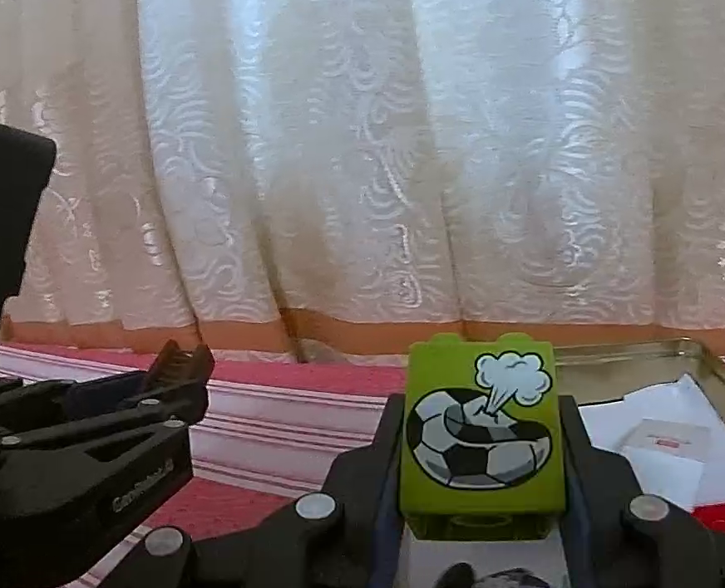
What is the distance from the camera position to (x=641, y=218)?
33.2cm

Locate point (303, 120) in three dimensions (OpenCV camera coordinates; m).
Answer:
(-0.051, -0.136, 0.388)

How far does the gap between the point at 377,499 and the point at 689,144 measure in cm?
36.3

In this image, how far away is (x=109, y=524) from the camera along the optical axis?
10.4cm

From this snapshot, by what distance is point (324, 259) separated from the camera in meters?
0.42

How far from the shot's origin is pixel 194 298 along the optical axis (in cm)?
44.9

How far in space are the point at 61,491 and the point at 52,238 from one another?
0.48 metres

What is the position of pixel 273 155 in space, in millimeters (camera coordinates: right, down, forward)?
(-80, -117, 428)

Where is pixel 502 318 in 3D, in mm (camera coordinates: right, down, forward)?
(113, 20, 403)

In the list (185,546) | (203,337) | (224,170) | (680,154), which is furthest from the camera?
(203,337)

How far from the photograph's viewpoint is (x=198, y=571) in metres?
0.07

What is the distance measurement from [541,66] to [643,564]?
0.33 meters

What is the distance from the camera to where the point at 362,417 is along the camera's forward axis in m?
0.36

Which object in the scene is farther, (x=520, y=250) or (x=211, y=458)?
(x=520, y=250)

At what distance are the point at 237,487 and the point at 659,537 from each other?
277 millimetres

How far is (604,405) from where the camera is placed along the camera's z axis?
0.31 m

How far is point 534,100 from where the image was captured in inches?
12.86

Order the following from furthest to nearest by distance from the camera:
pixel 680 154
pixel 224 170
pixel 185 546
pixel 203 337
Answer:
pixel 203 337, pixel 224 170, pixel 680 154, pixel 185 546

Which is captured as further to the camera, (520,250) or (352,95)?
(520,250)

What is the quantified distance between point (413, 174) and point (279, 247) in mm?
147

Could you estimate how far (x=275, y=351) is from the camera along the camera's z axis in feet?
1.49

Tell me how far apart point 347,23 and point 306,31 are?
45 millimetres

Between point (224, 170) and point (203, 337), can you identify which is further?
point (203, 337)
